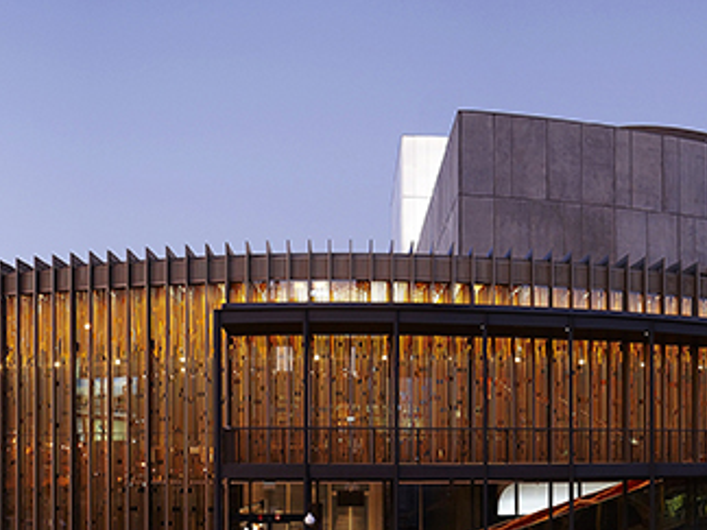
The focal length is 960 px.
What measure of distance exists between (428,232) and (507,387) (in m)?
22.6

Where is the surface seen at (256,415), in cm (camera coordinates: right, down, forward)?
(-270, 423, 2706)

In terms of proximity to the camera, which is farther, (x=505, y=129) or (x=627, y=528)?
(x=505, y=129)

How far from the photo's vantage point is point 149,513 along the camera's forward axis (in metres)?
27.3

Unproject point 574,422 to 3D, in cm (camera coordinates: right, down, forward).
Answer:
(651, 461, 2779)

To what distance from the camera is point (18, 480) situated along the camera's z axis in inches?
1150

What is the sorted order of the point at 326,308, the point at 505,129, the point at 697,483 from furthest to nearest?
1. the point at 505,129
2. the point at 697,483
3. the point at 326,308

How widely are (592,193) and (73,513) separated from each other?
22.9 m

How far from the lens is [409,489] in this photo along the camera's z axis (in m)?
25.9

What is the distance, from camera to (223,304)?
2639 centimetres

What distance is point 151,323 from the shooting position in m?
28.3

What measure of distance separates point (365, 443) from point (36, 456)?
1022 centimetres

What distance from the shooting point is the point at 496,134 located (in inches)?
1502

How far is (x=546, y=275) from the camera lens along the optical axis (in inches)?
1154

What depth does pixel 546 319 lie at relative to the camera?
83.2 ft

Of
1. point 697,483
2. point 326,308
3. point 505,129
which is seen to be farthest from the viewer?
point 505,129

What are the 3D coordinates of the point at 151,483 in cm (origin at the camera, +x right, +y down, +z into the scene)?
(-570, 621, 2747)

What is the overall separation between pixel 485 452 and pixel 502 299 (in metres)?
6.52

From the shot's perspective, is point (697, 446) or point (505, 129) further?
point (505, 129)

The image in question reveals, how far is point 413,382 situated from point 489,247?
11207 mm

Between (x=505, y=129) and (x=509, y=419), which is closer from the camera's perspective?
(x=509, y=419)

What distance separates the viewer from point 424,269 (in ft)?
93.9

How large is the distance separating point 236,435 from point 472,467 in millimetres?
6550
